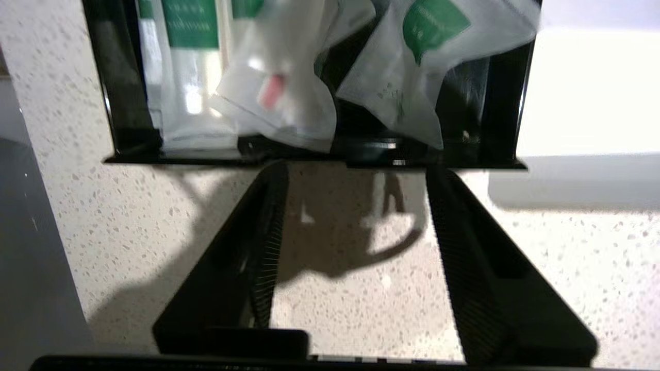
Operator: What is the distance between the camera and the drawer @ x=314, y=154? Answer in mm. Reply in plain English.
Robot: Estimated at 179 mm.
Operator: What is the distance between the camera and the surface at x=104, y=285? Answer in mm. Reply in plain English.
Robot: Estimated at 274 mm.
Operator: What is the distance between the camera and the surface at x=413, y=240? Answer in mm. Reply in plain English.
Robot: Estimated at 235 mm.
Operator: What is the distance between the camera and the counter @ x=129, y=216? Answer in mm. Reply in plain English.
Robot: Estimated at 250 mm.
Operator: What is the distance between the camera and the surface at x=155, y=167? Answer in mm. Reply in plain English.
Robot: Estimated at 235 mm.
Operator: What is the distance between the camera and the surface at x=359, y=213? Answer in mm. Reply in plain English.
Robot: Estimated at 233 mm.
